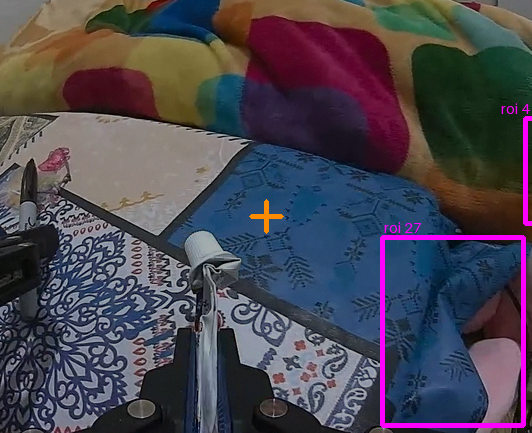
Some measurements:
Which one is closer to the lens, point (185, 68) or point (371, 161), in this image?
point (371, 161)
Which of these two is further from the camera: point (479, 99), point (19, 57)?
point (19, 57)
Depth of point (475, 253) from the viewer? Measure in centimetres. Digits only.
21.4
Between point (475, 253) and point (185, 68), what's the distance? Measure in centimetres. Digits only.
30.6
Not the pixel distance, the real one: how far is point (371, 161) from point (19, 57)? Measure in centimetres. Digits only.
53.3
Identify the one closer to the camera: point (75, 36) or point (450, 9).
point (450, 9)
